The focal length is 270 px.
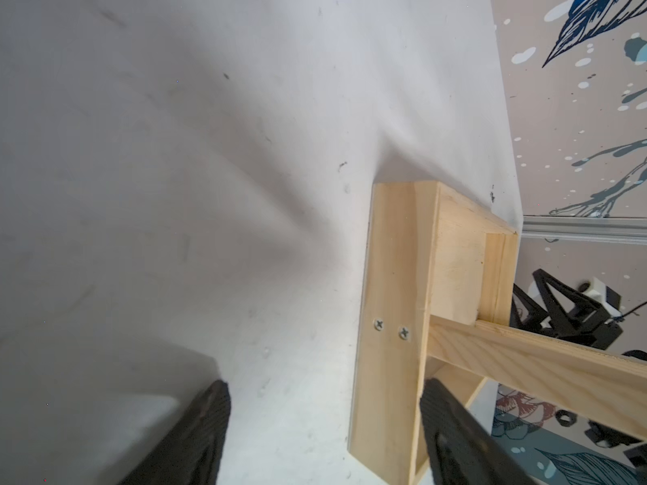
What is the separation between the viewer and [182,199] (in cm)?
8.3

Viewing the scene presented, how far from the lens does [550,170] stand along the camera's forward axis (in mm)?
549

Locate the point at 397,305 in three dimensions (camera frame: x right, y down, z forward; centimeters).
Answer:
(3.8, 3.0, 14.2)

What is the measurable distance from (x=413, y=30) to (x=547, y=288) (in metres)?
0.35

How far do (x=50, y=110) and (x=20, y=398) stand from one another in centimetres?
6.1

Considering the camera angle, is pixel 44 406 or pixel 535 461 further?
pixel 535 461

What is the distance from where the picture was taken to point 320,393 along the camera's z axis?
0.14 meters

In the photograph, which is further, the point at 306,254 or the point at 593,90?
the point at 593,90

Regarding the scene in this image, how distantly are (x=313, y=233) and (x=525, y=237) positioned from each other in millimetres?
793

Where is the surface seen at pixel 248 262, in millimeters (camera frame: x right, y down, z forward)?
(-28, 7, 102)

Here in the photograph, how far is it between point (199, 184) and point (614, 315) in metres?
0.55

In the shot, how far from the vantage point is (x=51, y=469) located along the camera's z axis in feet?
0.22

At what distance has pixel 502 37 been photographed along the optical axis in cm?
36.6

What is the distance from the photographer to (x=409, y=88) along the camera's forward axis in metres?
0.18

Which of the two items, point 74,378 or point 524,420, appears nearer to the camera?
point 74,378

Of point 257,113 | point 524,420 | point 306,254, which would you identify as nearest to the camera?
point 257,113

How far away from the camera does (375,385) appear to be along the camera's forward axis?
15.0 cm

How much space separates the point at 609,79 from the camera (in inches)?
14.78

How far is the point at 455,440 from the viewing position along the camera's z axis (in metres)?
0.07

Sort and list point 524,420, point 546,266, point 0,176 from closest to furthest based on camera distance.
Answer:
point 0,176, point 524,420, point 546,266

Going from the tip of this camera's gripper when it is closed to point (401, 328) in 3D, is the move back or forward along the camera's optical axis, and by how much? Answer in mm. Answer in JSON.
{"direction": "forward", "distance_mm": 43}

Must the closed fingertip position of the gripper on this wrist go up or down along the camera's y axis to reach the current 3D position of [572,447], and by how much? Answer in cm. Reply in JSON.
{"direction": "down", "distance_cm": 31.3}

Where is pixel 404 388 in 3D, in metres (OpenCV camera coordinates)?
(0.040, 0.068, 0.137)

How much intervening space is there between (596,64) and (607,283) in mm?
443

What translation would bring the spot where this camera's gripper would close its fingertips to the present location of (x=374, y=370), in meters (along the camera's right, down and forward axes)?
(0.028, 0.017, 0.055)

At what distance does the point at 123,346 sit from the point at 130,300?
1.2 centimetres

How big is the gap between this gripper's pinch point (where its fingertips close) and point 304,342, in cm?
3.4
